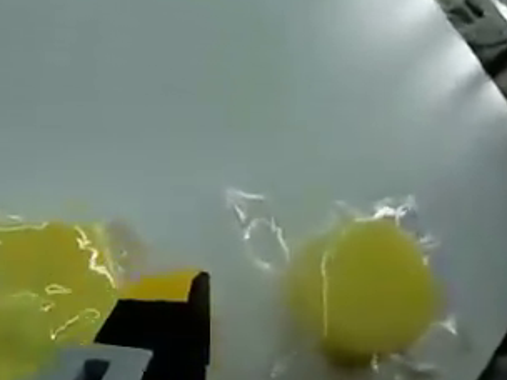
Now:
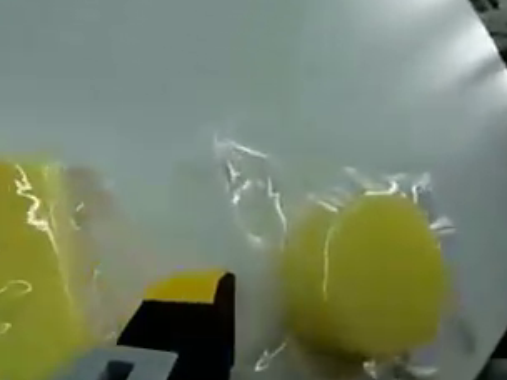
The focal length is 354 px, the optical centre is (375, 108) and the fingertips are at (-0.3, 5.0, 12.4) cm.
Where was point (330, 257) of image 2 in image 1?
[328, 276]
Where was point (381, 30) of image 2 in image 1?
[362, 65]
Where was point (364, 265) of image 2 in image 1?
[356, 282]
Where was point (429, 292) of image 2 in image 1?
[415, 299]
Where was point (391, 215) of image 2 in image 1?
[376, 238]
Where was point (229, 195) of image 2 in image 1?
[240, 233]
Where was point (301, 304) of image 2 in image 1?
[305, 317]
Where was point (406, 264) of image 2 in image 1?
[392, 276]
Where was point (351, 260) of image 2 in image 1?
[345, 278]
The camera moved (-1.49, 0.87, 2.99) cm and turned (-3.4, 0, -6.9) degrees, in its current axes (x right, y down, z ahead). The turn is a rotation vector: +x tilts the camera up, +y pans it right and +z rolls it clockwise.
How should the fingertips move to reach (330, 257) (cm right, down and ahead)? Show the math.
Same point in image 1: (328, 276)
Lens distortion: too large to triangulate
Estimated depth ≈ 12.9 cm
Right of the camera ≈ -1.7 cm
Down from the camera ≈ 5.8 cm
Offset = (right, down, depth) - fingertips = (-1.7, 5.8, 12.9) - (-0.3, 5.0, 12.4) = (-1.4, 0.8, 0.5) cm
Would the fingertips close on that exact spot? yes
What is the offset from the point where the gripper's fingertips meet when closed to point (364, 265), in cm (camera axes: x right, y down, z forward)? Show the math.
Same point in image 1: (356, 282)
Lens distortion: too large to triangulate
Estimated depth ≈ 13.7 cm
Right of the camera ≈ -0.5 cm
Down from the camera ≈ 6.5 cm
Offset = (right, down, depth) - fingertips = (-0.5, 6.5, 13.7) - (-0.3, 5.0, 12.4) = (-0.2, 1.5, 1.3) cm
Would the fingertips close on that exact spot? maybe
